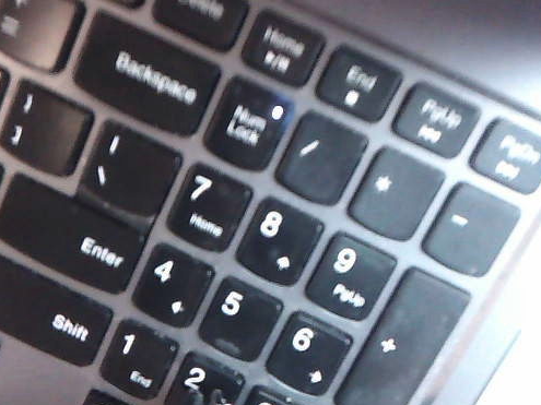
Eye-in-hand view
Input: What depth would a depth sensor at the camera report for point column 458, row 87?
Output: Roughly 9.0 cm from the viewpoint.
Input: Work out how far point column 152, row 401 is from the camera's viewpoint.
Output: Its depth is about 10.6 cm.
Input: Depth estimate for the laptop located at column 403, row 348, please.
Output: Roughly 9.8 cm from the viewpoint.
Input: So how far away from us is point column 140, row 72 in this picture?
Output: 9.3 cm from the camera.
